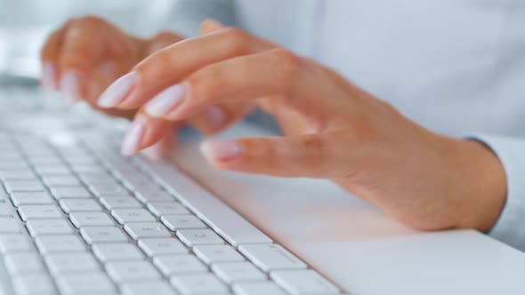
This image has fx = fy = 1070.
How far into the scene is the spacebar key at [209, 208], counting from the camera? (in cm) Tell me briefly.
36 centimetres from the camera.

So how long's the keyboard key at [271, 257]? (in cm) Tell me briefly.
2 centimetres end to end.

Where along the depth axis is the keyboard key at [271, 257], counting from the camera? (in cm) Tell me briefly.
31 centimetres from the camera.

